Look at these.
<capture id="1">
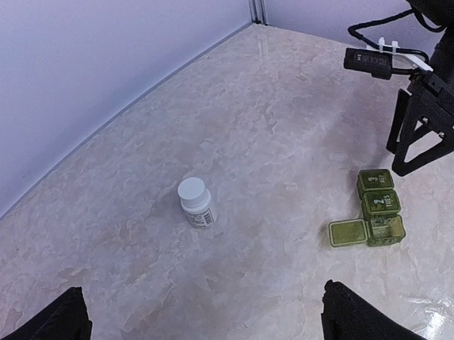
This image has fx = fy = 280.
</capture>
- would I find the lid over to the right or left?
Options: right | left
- right
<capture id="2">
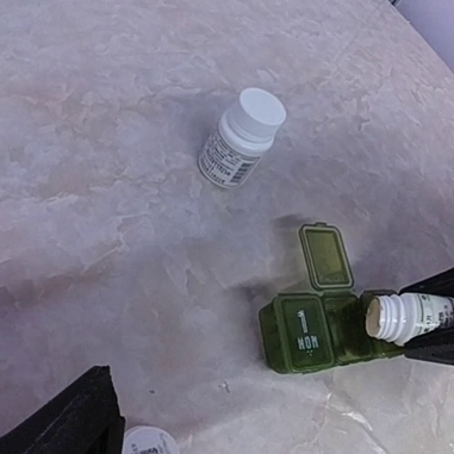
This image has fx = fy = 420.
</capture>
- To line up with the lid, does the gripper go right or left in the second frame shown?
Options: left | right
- right
